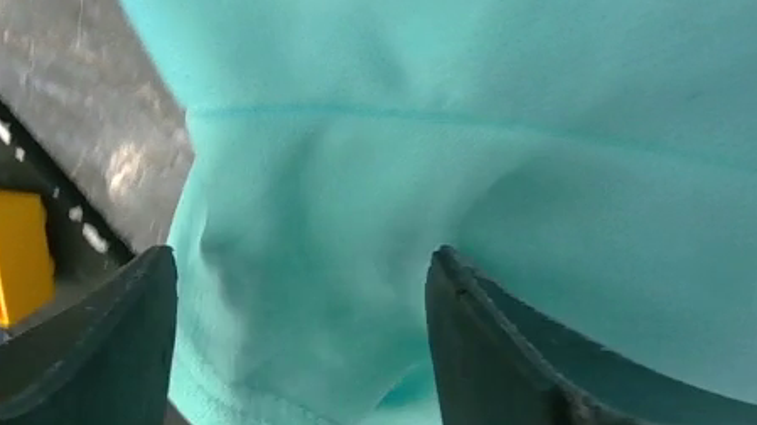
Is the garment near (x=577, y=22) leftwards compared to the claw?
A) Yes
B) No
B
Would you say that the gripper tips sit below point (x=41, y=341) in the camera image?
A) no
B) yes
A
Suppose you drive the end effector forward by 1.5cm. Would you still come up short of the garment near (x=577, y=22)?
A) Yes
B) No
A
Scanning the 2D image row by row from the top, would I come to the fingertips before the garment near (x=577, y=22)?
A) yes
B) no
B
